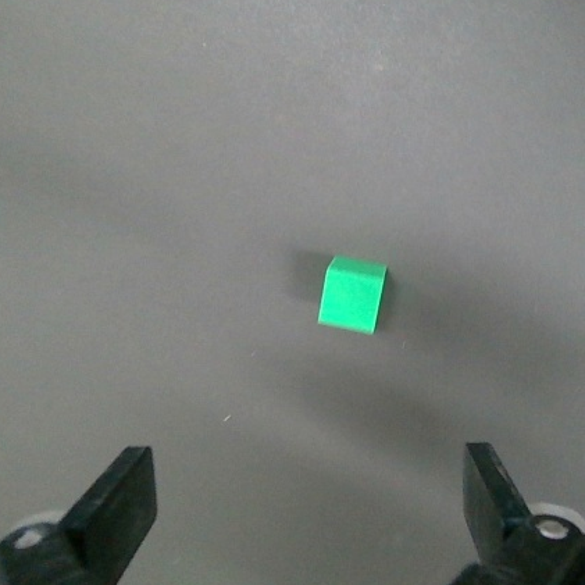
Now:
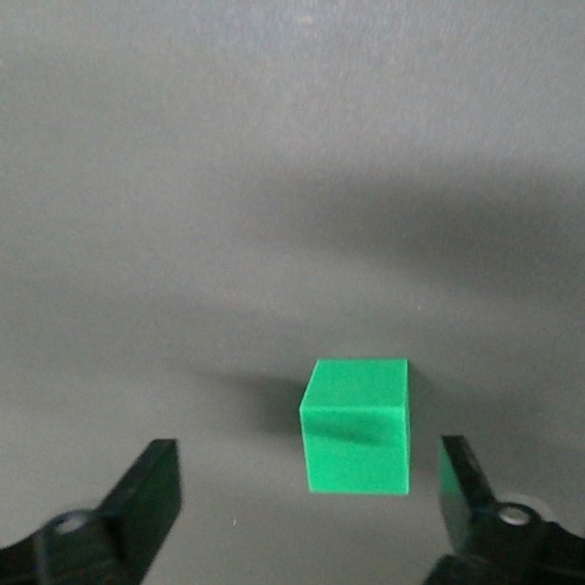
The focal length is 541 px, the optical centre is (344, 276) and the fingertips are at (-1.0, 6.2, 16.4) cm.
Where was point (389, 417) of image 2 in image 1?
[372, 285]
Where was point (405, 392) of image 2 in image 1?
[383, 278]
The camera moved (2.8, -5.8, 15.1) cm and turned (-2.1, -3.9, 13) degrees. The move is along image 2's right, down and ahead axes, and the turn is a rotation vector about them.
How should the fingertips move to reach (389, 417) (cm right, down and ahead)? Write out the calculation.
Match in image 1: (372, 285)
Lens distortion: small
Without the rotation = (372, 285) rotated by (2.1, 3.9, -13) degrees = (408, 255)
Disparity in y = 255 - 417 = -162 px
Pixels from centre = 255 - 276 = -21 px
Depth = (focal length * move down - pixels from centre * move ahead) / disparity = (541 * (-5.8) - (-21) * 15.1) / (-162) = (-3137.8 - (-317.1)) / (-162) = -2820.7 / (-162) = 17.4 cm
Right of the camera = (x - centre x) * depth / focal length = (389 - 344) * 17.4 / 541 = 1.4 cm
Down from the camera = (y - centre y) * depth / focal length = (417 - 276) * 17.4 / 541 = 4.5 cm
From the fingertips = (right, down, depth) - fingertips = (1.4, 4.5, 17.4) - (-1.0, 6.2, 16.4) = (2.4, -1.7, 1.0) cm
Is that point where the fingertips would close? maybe
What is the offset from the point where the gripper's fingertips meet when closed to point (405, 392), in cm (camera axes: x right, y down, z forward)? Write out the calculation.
Match in image 1: (383, 278)
Lens distortion: small
Without the rotation = (383, 278) rotated by (2.1, 3.9, -13) degrees = (417, 245)
Disparity in y = 245 - 392 = -147 px
Pixels from centre = 245 - 276 = -31 px
Depth = (focal length * move down - pixels from centre * move ahead) / disparity = (541 * (-5.8) - (-31) * 15.1) / (-147) = (-3137.8 - (-468.1)) / (-147) = -2669.7 / (-147) = 18.2 cm
Right of the camera = (x - centre x) * depth / focal length = (405 - 344) * 18.2 / 541 = 2.1 cm
Down from the camera = (y - centre y) * depth / focal length = (392 - 276) * 18.2 / 541 = 3.9 cm
From the fingertips = (right, down, depth) - fingertips = (2.1, 3.9, 18.2) - (-1.0, 6.2, 16.4) = (3.1, -2.3, 1.8) cm
Is that point where the fingertips would close? no
